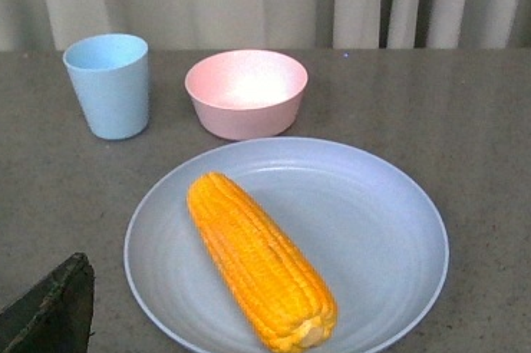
<question>Is a leftward sweep from the image centre the one that risks meeting the cup?</question>
<answer>yes</answer>
<question>Is the horizontal gap from the cup to the right edge bigger than half the image width?</question>
<answer>yes</answer>
<question>Which is safer from a crop that removes the bottom part of the photo, the cup or the corn?</question>
<answer>the cup</answer>
<question>If you read the image row by row starting at the top edge, which of the cup or the corn comes up first?</question>
<answer>the cup</answer>
<question>If the arm drove the camera straight at either of the cup or the corn at the same speed, which would leave less time to stop before impact?</question>
<answer>the corn</answer>
<question>After exchanging the positions of the cup and the corn, would the camera see the corn as the more distant of the two?</question>
<answer>yes</answer>
